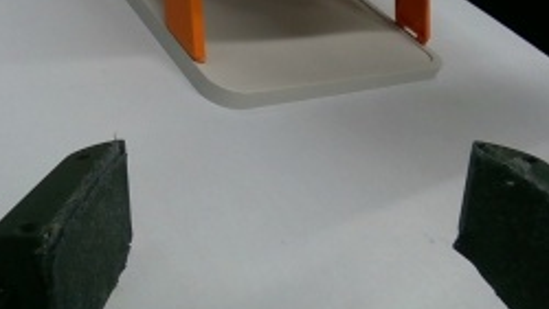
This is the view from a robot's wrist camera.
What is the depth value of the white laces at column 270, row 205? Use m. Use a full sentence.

I can't tell, because I don't see any white laces.

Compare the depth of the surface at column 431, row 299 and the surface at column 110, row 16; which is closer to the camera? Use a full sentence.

Comparing how far the surface at column 431, row 299 and the surface at column 110, row 16 are from the camera, the nearer is the surface at column 431, row 299.

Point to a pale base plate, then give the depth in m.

column 306, row 29, 0.362 m

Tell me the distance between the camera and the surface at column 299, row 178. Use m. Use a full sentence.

The image puts the surface at column 299, row 178 at a depth of 0.247 m.

